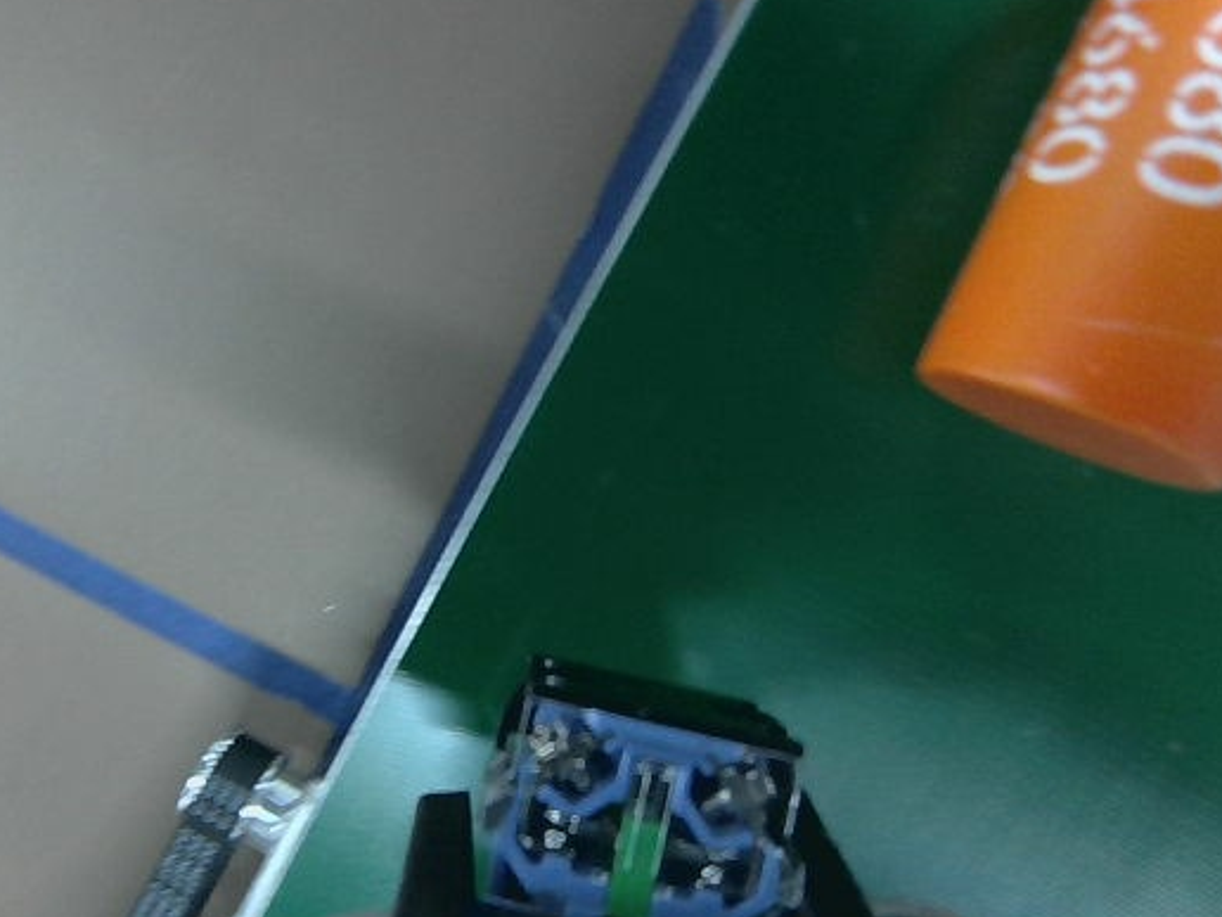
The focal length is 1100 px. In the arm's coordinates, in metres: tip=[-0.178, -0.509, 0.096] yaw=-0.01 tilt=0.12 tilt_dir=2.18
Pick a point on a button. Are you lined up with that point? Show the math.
Button: at (640, 825)
Going straight down, the gripper lands at: (608, 855)
Gap right in the picture ≈ 0.005 m
Gap up in the picture ≈ 0.012 m
Picture right, in the arm's axes = (cos(yaw), sin(yaw)) = (cos(-0.01), sin(-0.01)) = (1.000, -0.010)
Picture up, in the arm's axes = (-sin(yaw), cos(yaw)) = (0.010, 1.000)
Move = gap right × picture right + gap up × picture up = 0.005 × (1.000, -0.010) + 0.012 × (0.010, 1.000) = (0.005, 0.012) m
Target = tip + move = (-0.178, -0.509) + (0.005, 0.012) = (-0.173, -0.497) m
Length of the move = √(0.005² + 0.012²) = 0.013 m
Lined up (within 0.02 m)? 0.013 < 0.02, so yes
